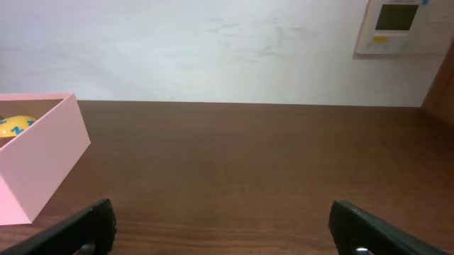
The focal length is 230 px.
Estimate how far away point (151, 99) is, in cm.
63.3
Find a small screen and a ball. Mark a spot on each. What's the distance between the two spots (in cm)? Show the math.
Small screen: at (394, 25), depth ≈ 52.9 cm
Ball: at (14, 127), depth ≈ 35.8 cm
Offset across the image ≈ 76.1 cm
Depth offset = 52.9 − 35.8 = 17.1 cm
Straight-line distance = √(offset across the image² + depth offset²) = √(76.1² + 17.1²) = 78.0 cm
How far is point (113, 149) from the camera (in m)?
0.427
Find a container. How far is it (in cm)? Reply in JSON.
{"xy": [42, 156], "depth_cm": 30.7}
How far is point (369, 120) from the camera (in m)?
0.566
